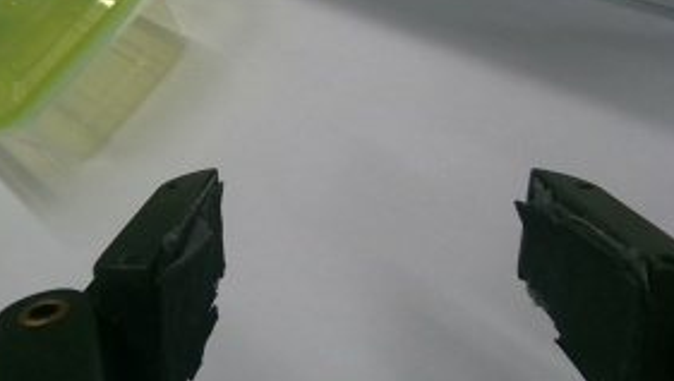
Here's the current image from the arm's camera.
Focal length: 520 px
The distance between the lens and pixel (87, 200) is 235 millimeters.
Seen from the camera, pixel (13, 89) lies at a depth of 216 millimeters.
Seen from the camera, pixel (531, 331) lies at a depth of 155 millimeters.
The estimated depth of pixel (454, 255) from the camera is 172 millimeters.
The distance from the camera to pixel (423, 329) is 165 millimeters.
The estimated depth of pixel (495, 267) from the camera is 166 millimeters.
